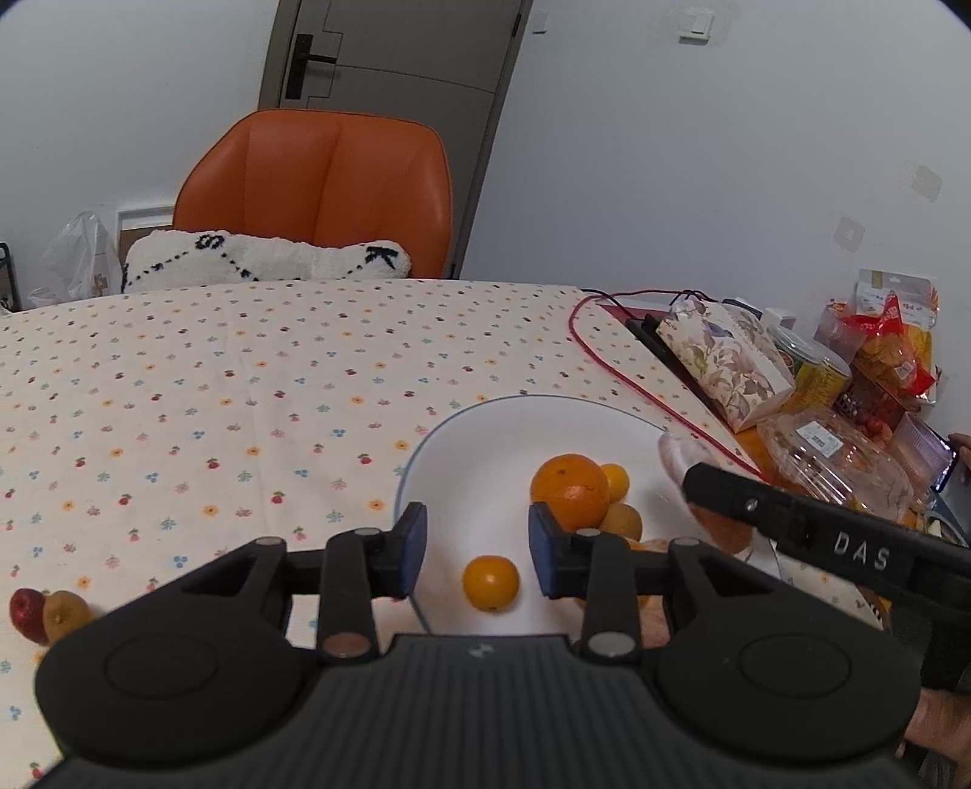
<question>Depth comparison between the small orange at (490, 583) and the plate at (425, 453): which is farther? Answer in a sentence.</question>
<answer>For the small orange at (490, 583) versus the plate at (425, 453), the deeper object is the plate.</answer>
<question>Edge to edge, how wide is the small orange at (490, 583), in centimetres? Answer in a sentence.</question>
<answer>The real-world width of the small orange at (490, 583) is close to 2.5cm.</answer>
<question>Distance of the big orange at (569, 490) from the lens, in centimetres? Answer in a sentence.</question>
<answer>From the lens, the big orange at (569, 490) is about 21.7cm away.</answer>
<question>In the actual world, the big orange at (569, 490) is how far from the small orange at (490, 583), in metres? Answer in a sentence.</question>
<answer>The vector from the big orange at (569, 490) to the small orange at (490, 583) has a length of 0.064m.</answer>
